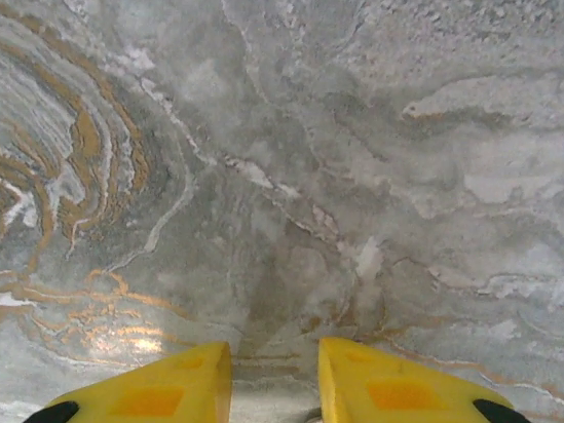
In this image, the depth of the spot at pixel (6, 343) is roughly 9 centimeters.
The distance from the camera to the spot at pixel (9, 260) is 9 centimeters.
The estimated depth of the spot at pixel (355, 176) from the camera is 9 centimeters.
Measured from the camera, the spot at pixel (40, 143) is 8 centimeters away.
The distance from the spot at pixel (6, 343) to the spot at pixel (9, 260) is 2 centimeters.
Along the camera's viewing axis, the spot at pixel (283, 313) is 9 centimeters out.
